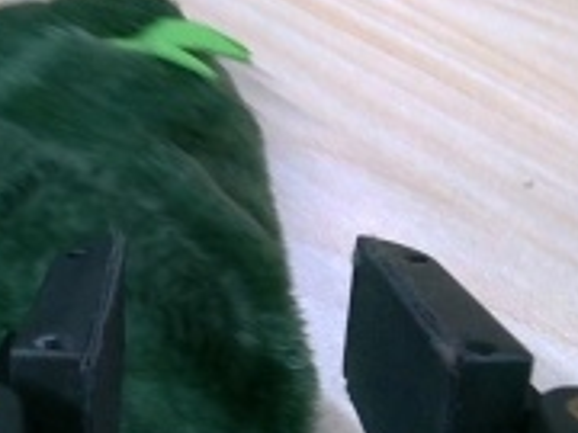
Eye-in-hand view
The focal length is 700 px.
the point at (165, 296) depth (from camera):
0.107 m
estimated 3D distance, the point at (380, 43) to the point at (165, 296):
0.101 m
shallower of the point at (264, 139) and the point at (30, 229):
The point at (30, 229)
distance camera to the point at (380, 43):
0.180 m
